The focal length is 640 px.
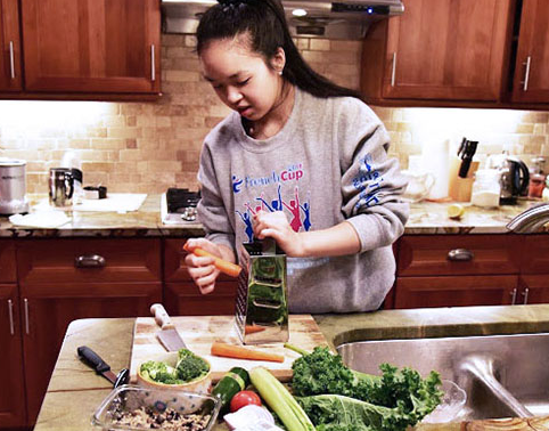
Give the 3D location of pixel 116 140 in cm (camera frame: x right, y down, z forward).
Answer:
(-79, -37, 320)

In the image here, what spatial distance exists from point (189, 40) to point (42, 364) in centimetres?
167

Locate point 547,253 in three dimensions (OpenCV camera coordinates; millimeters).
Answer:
(1273, 178, 2967)

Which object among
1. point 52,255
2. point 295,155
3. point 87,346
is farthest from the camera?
point 52,255

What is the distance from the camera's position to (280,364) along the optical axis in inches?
49.5

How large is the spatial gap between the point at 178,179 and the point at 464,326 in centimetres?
205

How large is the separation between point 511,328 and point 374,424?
0.67 meters

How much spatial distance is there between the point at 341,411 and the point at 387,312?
602 mm

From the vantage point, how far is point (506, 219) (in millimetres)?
2984

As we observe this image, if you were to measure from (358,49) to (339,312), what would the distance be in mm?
2026

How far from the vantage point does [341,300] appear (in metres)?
1.65

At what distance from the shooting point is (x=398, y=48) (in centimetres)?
296

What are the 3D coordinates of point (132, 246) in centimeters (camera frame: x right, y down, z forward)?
(-59, 13, 266)

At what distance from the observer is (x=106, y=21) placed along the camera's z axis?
277 centimetres

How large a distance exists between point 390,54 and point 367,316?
1717 mm

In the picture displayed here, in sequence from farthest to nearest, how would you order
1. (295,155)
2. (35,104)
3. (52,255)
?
1. (35,104)
2. (52,255)
3. (295,155)

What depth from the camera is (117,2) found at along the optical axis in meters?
2.76

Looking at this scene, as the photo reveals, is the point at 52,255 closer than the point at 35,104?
Yes

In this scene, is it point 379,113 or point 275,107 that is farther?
point 379,113

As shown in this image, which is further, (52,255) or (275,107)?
(52,255)

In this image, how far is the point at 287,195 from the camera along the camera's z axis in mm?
1666

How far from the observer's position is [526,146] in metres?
3.53

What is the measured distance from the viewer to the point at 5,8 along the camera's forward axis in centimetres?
271
